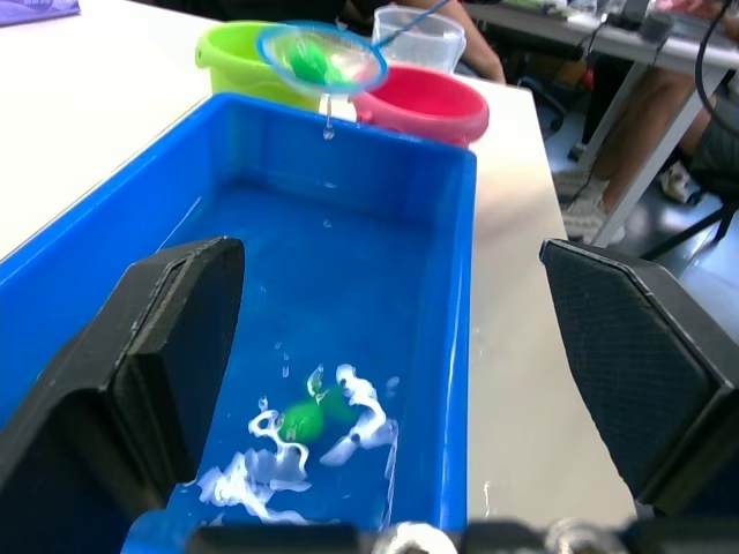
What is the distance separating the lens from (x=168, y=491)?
0.067 m

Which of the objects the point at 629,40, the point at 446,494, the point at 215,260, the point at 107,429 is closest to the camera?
the point at 107,429

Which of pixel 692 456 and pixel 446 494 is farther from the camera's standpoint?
pixel 446 494

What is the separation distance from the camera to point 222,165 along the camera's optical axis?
13.25 inches

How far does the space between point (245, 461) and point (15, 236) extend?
0.778ft

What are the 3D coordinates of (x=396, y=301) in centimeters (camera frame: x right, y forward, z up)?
(1.7, 28.4, -1.5)

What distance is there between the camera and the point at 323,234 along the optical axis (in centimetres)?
32.9

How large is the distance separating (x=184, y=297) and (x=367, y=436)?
0.543ft

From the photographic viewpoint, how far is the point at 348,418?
0.218 meters

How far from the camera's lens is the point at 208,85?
0.524m

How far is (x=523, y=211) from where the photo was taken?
429 millimetres

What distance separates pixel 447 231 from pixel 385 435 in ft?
0.419

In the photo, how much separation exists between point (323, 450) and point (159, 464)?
0.150 metres

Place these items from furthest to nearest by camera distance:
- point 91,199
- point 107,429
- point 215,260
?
1. point 91,199
2. point 215,260
3. point 107,429

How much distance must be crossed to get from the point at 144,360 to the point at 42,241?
17.8 cm

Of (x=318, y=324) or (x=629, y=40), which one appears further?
(x=629, y=40)

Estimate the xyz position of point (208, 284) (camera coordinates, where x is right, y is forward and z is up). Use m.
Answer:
(-0.026, 0.074, -0.001)

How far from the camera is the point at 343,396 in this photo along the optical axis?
22.6cm

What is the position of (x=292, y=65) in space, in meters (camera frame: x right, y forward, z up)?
(-0.052, 0.303, 0.142)

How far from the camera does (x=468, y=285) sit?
8.34 inches

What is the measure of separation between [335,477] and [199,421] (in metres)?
0.143

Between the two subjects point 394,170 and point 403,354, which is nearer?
point 403,354

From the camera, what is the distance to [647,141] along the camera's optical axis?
4.090 ft
